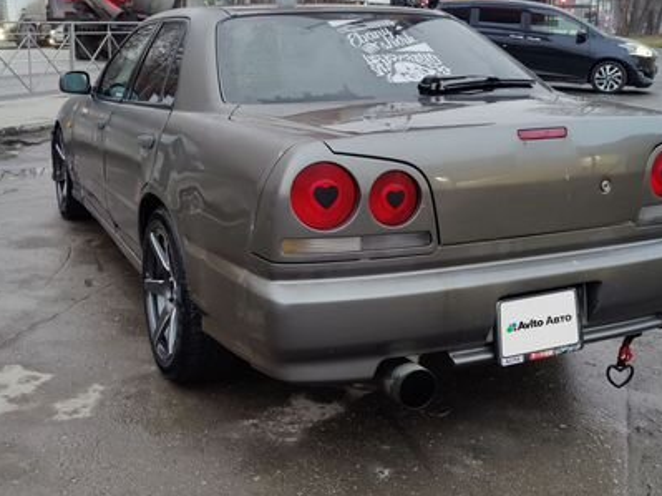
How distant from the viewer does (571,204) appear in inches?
106

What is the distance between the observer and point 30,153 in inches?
351

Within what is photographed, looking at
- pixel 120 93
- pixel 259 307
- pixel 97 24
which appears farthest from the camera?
pixel 97 24

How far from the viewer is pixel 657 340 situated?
156 inches

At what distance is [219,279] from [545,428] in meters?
1.36

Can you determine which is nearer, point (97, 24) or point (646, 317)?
point (646, 317)

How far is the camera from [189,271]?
293 cm

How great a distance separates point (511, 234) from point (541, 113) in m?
0.55

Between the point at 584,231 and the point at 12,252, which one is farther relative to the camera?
the point at 12,252

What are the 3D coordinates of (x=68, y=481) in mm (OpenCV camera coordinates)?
(-857, 758, 2649)

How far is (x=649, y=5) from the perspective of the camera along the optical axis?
48383 millimetres

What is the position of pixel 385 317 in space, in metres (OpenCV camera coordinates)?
(0.16, 0.21, 2.45)

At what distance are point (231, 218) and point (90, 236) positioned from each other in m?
3.20

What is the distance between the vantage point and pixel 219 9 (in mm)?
3599

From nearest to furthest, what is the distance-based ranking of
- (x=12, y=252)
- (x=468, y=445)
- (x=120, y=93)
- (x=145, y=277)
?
(x=468, y=445)
(x=145, y=277)
(x=120, y=93)
(x=12, y=252)

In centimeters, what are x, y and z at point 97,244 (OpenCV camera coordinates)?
(-157, -2, 531)

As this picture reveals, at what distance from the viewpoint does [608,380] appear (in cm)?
351

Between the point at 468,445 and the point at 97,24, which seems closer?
the point at 468,445

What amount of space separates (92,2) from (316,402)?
16614mm

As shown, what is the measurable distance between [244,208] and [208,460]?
2.96ft

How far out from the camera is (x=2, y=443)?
286 cm

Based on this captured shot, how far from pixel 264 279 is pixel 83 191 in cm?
287

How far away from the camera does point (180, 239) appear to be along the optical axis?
3009mm
